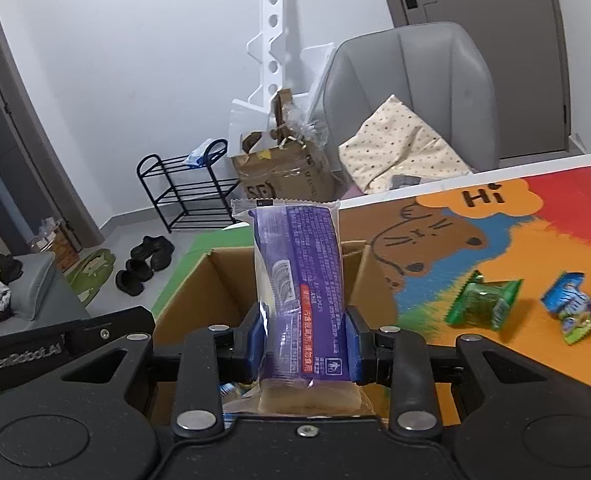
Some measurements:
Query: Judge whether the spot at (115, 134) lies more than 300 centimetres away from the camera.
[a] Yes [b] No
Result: b
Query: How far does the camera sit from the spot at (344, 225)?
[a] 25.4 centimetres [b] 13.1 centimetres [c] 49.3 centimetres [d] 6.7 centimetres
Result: c
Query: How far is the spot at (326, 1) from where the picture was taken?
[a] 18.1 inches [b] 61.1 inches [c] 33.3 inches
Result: b
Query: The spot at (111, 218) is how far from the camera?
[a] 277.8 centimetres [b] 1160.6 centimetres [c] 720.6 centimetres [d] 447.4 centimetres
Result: a
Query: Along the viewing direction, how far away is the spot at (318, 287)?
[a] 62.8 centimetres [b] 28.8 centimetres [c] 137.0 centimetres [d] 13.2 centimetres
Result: d
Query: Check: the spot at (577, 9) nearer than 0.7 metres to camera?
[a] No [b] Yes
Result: a
